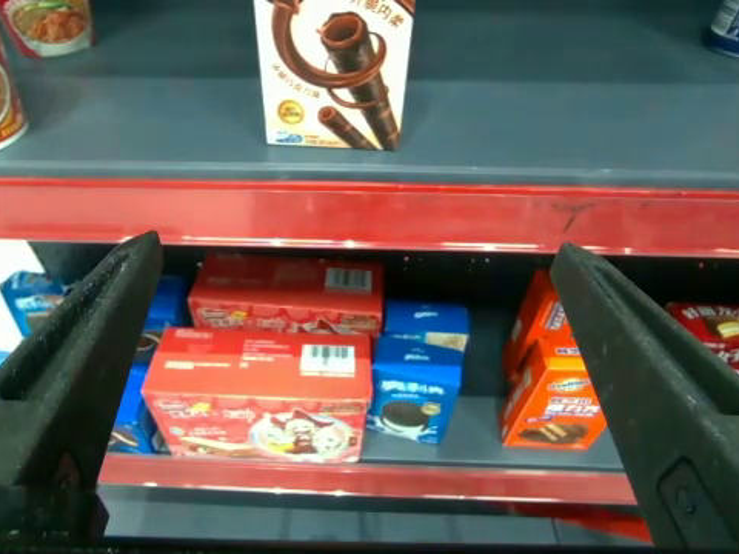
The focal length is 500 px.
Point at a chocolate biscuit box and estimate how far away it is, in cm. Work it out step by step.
Location: (333, 40)
Edges: (260, 75), (405, 75)
Span in pixels = 405 - 260 = 145 px
Physical span ≈ 8.2 cm
Depth = focal length · physical span / span in pixels = 500 · 8.2 / 145 = 28.3 cm
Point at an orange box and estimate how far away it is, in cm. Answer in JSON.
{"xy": [551, 416], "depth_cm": 55.8}
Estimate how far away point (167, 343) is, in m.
0.526
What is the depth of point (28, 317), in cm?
61.3
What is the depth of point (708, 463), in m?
0.076
